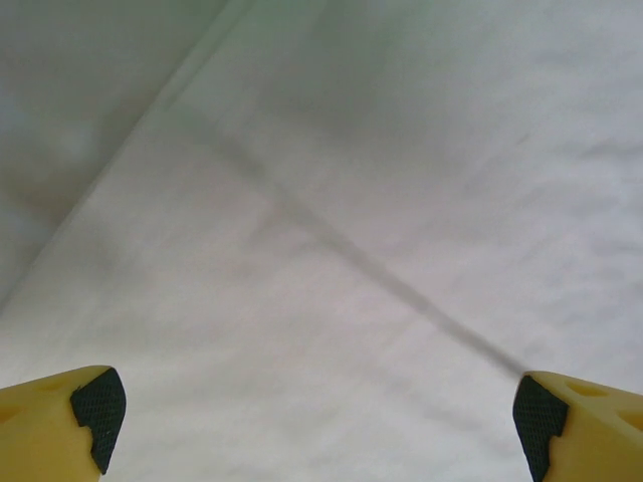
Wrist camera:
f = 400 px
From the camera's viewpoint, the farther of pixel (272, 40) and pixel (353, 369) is pixel (353, 369).
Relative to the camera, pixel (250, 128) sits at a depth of 138 mm.
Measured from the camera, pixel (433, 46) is 161 mm away.
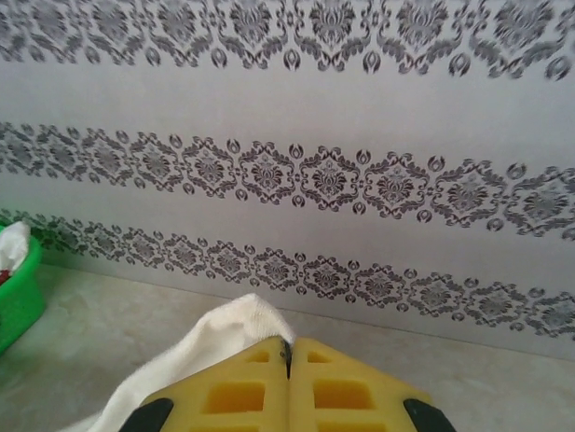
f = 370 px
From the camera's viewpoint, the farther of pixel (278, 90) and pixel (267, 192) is pixel (267, 192).
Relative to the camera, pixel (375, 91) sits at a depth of 275 mm.
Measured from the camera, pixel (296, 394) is 65 mm away.
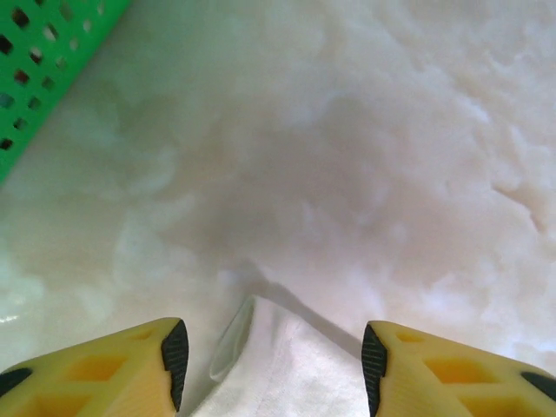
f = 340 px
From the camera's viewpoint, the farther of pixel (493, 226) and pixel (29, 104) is pixel (493, 226).
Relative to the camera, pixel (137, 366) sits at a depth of 66 mm.
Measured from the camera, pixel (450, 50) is 140 mm away.
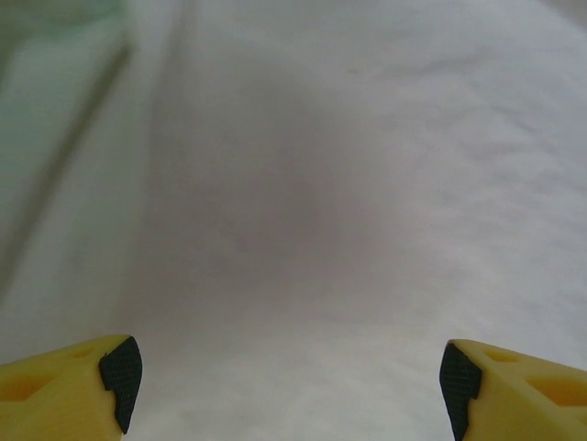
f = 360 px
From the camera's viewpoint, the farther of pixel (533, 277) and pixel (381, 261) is pixel (533, 277).
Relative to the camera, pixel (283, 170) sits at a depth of 149 mm.
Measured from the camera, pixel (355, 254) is 156 mm away.
